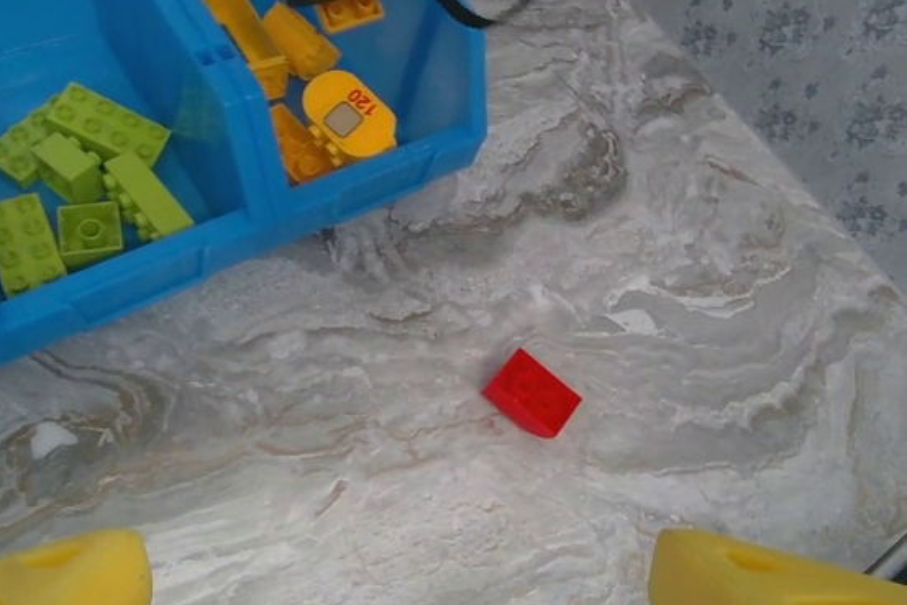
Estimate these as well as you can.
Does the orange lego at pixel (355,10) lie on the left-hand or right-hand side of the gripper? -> left
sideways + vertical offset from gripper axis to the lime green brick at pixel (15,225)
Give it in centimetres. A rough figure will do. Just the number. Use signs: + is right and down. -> [-21, 3]
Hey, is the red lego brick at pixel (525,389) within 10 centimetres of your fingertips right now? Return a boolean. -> False
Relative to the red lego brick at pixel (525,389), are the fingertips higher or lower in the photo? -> Lower
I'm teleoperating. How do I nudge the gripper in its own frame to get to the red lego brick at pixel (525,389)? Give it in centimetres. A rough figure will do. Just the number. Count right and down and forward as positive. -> [7, 12, 25]
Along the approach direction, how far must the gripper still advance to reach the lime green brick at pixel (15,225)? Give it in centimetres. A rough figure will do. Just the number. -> 27
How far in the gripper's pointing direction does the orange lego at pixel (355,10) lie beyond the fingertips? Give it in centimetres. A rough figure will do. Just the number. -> 29
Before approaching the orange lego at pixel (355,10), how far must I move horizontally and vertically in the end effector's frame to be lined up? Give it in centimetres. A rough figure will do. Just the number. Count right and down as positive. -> [-2, -8]
